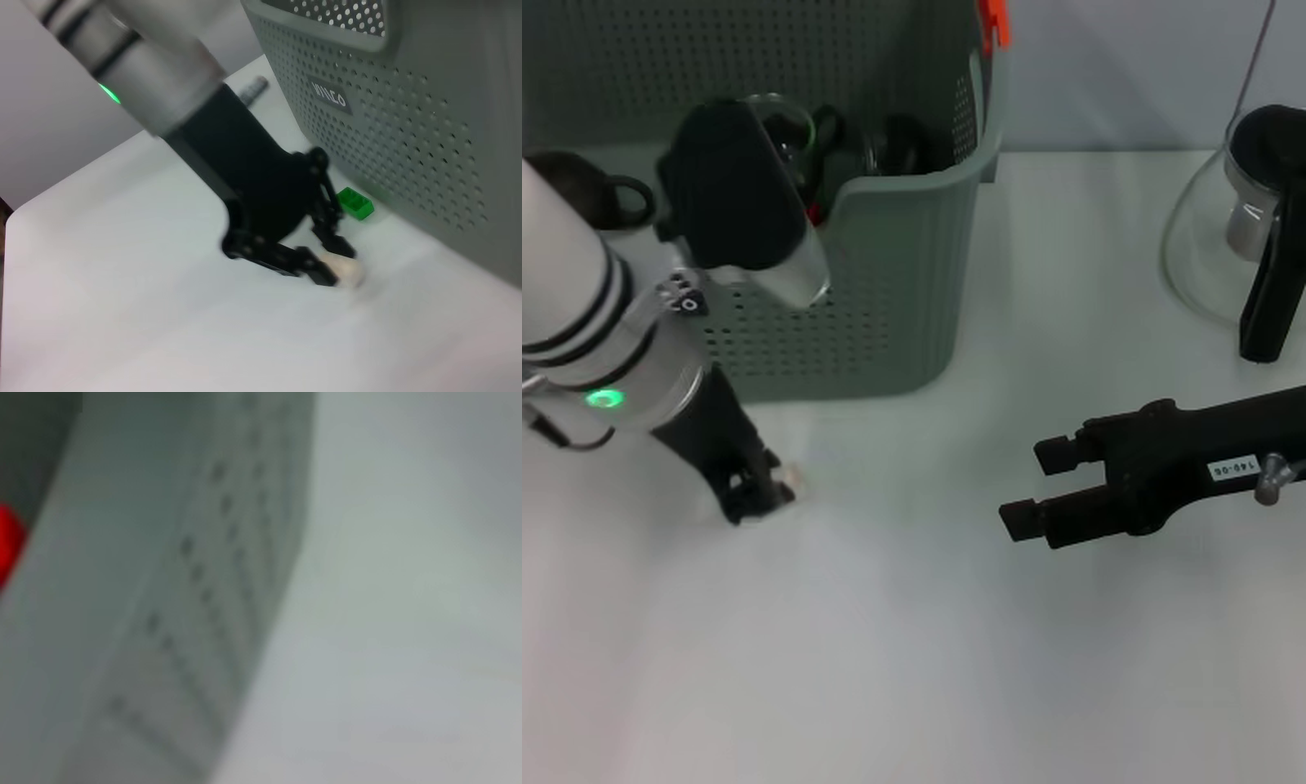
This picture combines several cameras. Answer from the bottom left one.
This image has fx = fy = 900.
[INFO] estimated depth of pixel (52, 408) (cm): 24.7
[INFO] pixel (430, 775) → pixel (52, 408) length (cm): 14.0
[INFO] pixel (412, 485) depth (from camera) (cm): 24.0
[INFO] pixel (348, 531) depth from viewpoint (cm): 23.7
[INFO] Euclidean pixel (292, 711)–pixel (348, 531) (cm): 5.0
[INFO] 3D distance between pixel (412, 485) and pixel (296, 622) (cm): 4.9
